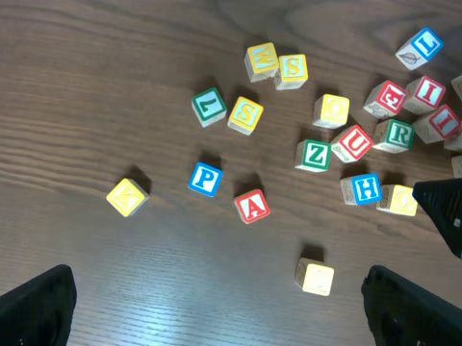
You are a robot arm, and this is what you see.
Would you say the yellow cube near column 245, row 114 is less than 60 centimetres from the gripper's fingertips?
yes
Tell me how much farther the gripper must advance to line up with the block near column 421, row 48. I need it in centimeters.
roughly 31.2 centimetres
Please tell me how far I should go up or down in the gripper's frame to center on the block near column 421, row 48. I need it in centimeters.
up: 4.5 centimetres
Relative to my fingertips, how far to the side is the block near column 421, row 48? I need it in centimeters.
right: 23.4 centimetres
